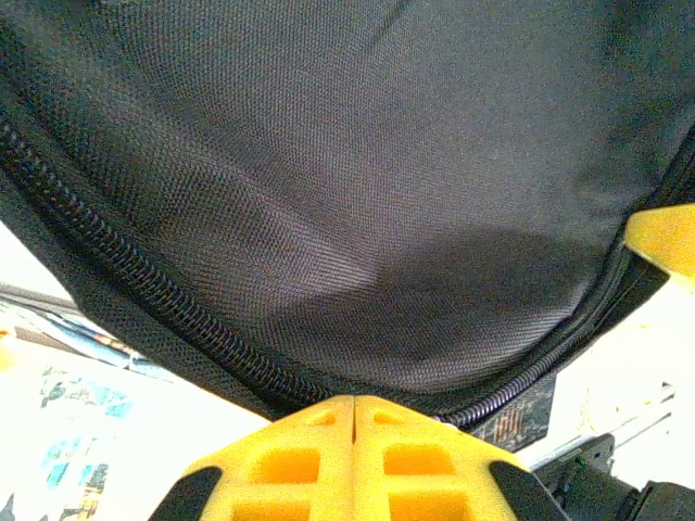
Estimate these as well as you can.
- How far is the bag at (358, 185) from where the picture was taken?
- 16.5 cm
- Is the surface at (664, 394) out past 40 cm from the camera? Write 1 for yes and 0 for no.
- 1
- Along the camera's optical axis, how much farther is the surface at (534, 106) than the surface at (394, 127)?
- 3.9 cm
- By what amount is the surface at (607, 380) deeper than the surface at (32, 418)?
- 27.9 cm
- Find which of the surface at (15, 264) and the surface at (648, 407) lies farther from the camera.
- the surface at (648, 407)
- How far do you reckon the bag at (358, 185) is from the surface at (648, 407)?
- 56.3 cm
